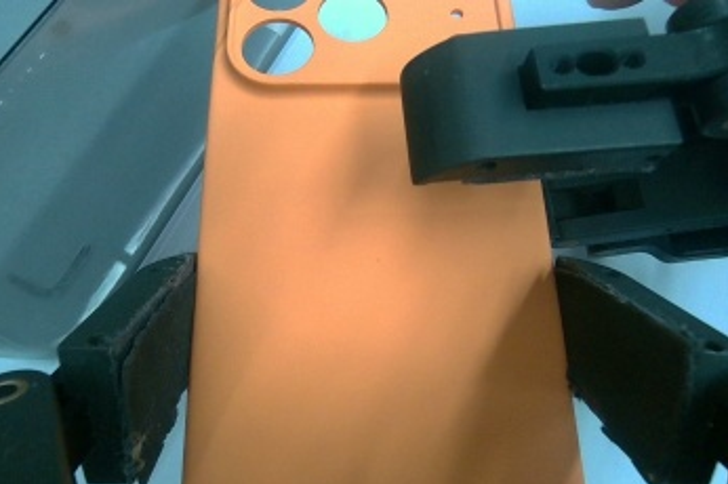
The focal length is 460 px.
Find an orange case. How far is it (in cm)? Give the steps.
Pixel: (379, 394)
Edges: (200, 252), (550, 252)
Apparent size = 550 - 200 = 350 px
Actual size ~ 6.9 cm
Depth = focal length * actual size / apparent size = 460 * 6.9 / 350 = 9.1 cm
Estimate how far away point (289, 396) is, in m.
0.084
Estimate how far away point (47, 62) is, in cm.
18.2
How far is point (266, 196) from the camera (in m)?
0.092
